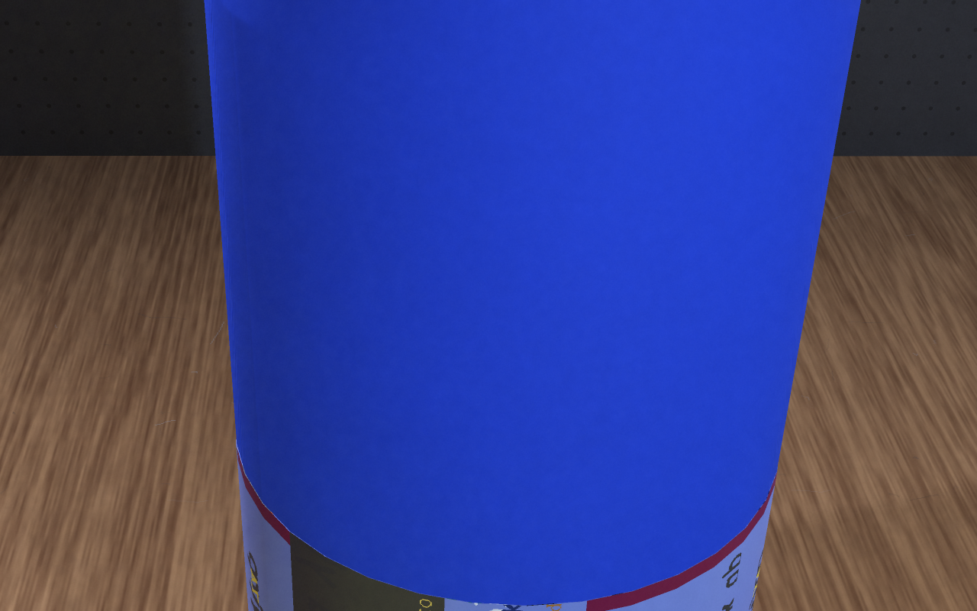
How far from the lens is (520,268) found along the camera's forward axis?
17.6 cm

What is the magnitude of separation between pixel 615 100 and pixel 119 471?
33.8 cm

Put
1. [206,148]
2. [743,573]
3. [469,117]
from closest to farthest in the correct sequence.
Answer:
[469,117], [743,573], [206,148]

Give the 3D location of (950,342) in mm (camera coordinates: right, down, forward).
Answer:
(170, 14, 545)

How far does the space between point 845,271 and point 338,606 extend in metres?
0.408

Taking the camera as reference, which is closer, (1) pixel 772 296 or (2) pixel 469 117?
(2) pixel 469 117

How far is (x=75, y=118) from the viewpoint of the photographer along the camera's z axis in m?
0.636

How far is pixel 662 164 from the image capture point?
0.171 metres

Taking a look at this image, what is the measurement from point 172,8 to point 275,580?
0.430m

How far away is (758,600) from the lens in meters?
0.429

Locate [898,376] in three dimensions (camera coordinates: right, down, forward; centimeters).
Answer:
(14.6, 2.5, 52.6)

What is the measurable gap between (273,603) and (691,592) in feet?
0.213

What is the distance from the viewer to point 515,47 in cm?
16.3

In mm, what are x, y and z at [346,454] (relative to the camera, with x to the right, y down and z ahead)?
(-19, 20, 200)

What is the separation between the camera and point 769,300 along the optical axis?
196 millimetres

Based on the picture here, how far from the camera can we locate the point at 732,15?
0.554 feet

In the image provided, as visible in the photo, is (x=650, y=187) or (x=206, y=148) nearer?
(x=650, y=187)

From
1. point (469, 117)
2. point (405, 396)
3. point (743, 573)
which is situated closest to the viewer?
point (469, 117)

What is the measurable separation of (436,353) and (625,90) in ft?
0.137

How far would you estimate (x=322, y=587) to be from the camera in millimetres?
217

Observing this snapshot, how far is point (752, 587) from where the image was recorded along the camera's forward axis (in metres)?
0.240

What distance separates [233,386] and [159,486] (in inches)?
9.80
